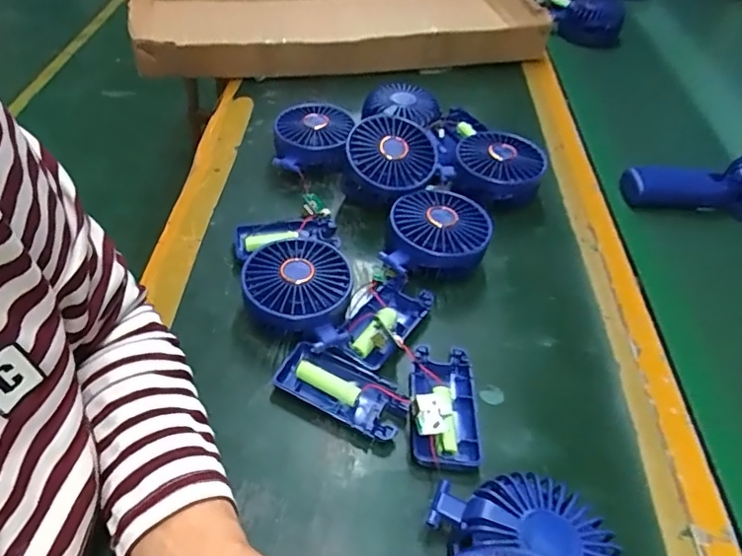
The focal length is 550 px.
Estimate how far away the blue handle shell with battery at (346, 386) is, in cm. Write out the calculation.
Opposite edges: (280, 366), (399, 431)
Physical span ≈ 9.7 cm
Span in pixels = √((399 − 280)² + (431 − 366)²) = 136 px
Depth = focal length × physical span / span in pixels = 550 × 9.7 / 136 = 39.2 cm
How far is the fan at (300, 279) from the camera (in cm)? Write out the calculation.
Opposite edges: (310, 216), (310, 340)
Physical span ≈ 10.3 cm
Span in pixels = 340 − 216 = 124 px
Depth = focal length × physical span / span in pixels = 550 × 10.3 / 124 = 45.7 cm
